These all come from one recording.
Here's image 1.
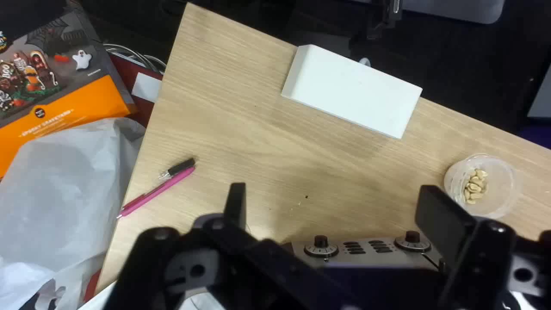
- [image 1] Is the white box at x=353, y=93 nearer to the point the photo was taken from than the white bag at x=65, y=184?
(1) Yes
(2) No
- 1
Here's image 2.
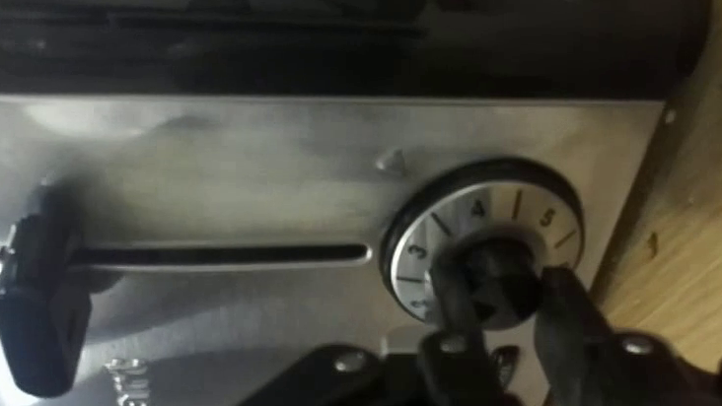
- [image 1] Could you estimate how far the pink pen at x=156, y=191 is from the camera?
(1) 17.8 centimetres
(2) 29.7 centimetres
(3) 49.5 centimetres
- 3
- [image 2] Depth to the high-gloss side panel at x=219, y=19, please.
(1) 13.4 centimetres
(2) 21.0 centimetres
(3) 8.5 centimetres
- 1
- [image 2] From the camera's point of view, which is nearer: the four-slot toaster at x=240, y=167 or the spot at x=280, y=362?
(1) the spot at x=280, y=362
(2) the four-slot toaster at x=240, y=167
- 2
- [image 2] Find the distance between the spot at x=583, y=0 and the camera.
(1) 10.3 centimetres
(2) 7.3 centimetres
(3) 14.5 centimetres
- 3
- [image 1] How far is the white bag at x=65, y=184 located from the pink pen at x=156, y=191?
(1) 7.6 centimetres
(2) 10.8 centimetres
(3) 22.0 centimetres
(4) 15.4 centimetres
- 4
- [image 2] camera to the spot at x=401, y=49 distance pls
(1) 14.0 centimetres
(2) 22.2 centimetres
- 1
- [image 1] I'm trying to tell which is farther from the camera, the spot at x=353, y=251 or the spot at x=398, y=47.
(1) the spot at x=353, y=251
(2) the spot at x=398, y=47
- 2
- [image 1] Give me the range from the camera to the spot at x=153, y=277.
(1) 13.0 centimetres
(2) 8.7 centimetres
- 2
